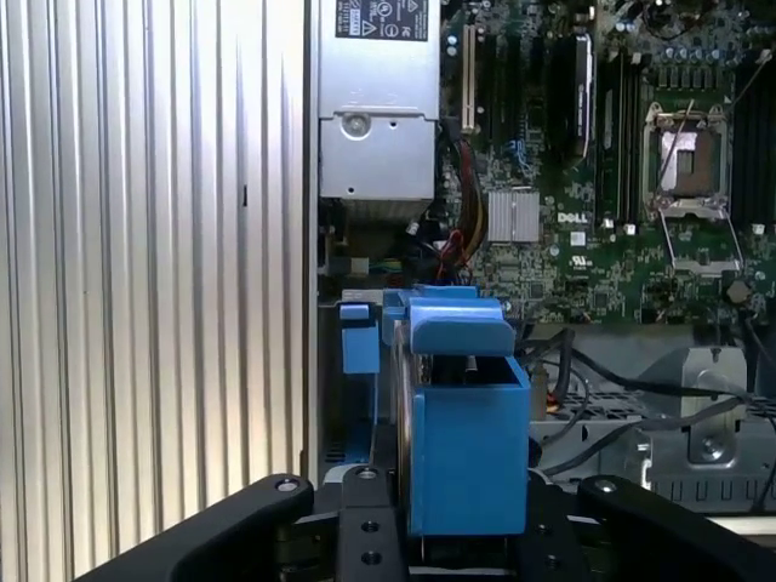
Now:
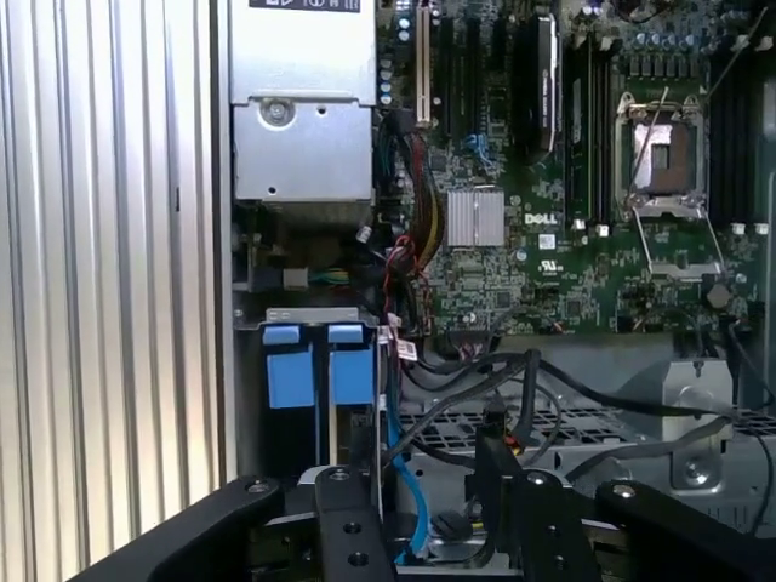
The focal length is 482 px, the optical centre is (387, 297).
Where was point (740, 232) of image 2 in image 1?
[760, 232]
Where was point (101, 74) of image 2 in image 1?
[181, 84]
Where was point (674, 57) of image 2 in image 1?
[701, 69]
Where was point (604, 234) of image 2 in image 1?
[631, 233]
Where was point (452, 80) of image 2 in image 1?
[494, 91]
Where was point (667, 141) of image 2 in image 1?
[692, 147]
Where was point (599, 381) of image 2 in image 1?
[624, 367]
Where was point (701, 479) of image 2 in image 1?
[716, 455]
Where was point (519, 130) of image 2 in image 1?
[553, 136]
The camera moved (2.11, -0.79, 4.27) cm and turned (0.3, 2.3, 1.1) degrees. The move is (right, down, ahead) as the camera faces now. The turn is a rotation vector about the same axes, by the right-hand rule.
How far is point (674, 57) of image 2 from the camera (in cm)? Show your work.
Match in image 1: (701, 69)
Lens distortion: small
Without the rotation = (701, 69) rotated by (-0.3, -2.3, -1.1) degrees = (669, 72)
Disparity in y = 72 − 57 = 15 px
Pixels from centre = 72 − 297 = -225 px
Depth = (focal length × move down − pixels from centre × move ahead) ÷ disparity = (482 × (-0.79) − (-225) × 4.27) ÷ 15 = (-380.78 − (-960.75)) ÷ 15 = 579.97 ÷ 15 = 38.7 cm
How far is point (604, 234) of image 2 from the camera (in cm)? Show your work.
Match in image 1: (631, 233)
Lens distortion: small
Without the rotation = (631, 233) rotated by (-0.3, -2.3, -1.1) degrees = (606, 232)
Disparity in x = 606 − 604 = 2 px, too small to triangulate
Estimated depth ≈ 36.8 cm
